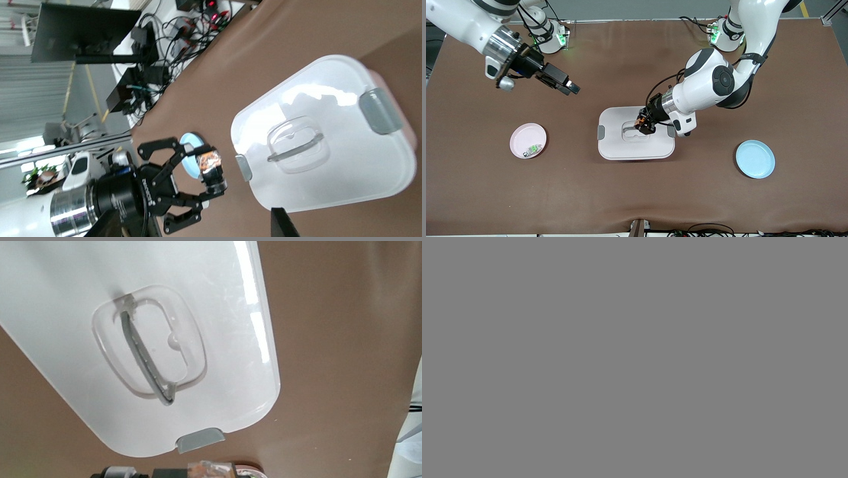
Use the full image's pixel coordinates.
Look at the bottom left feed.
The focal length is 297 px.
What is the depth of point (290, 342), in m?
0.494
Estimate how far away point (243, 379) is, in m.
0.340
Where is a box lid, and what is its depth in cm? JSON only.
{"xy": [56, 335], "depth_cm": 27.5}
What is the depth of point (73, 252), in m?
0.230
